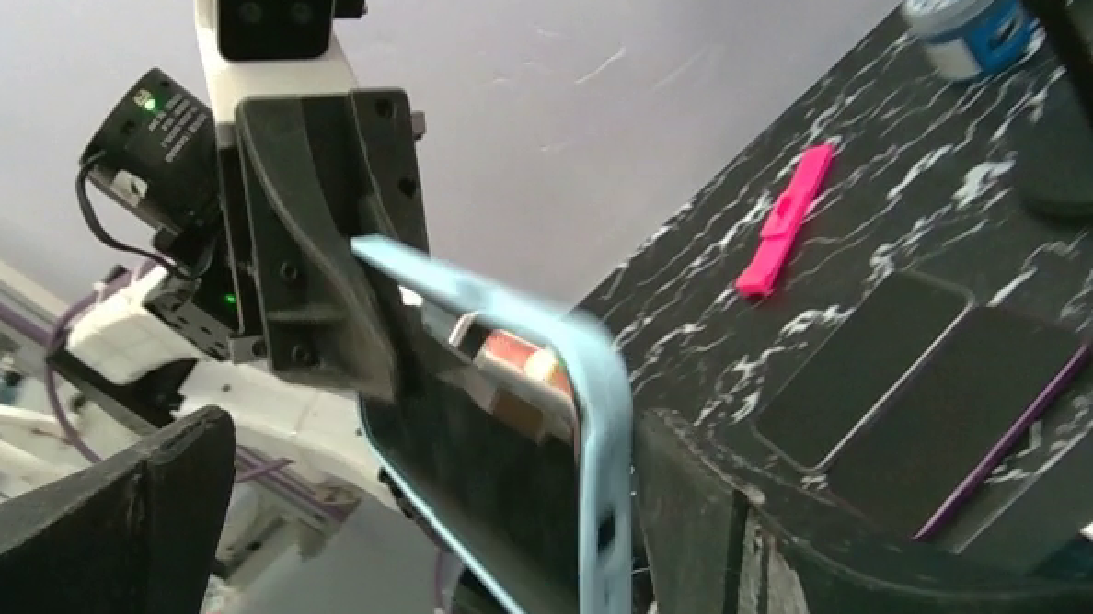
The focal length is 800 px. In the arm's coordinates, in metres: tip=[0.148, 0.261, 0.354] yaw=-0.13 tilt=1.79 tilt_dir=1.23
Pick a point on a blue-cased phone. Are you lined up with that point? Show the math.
Blue-cased phone: at (538, 534)
Spot straight below the gripper: (562, 530)
Gap right in the image ≈ -0.009 m
Gap up in the image ≈ 0.009 m
Image right, in the arm's axes = (cos(yaw), sin(yaw)) = (cos(-0.13), sin(-0.13)) = (0.992, -0.130)
Image up, in the arm's axes = (-sin(yaw), cos(yaw)) = (0.130, 0.992)
Move = gap right × image right + gap up × image up = -0.009 × (0.992, -0.130) + 0.009 × (0.130, 0.992) = (-0.008, 0.010) m
Goal = tip + move = (0.148, 0.261) + (-0.008, 0.010) = (0.140, 0.271) m
Distance to move = √((-0.008)² + 0.010²) = 0.013 m
Lined up (within 0.02 m)? 0.013 < 0.02, so yes
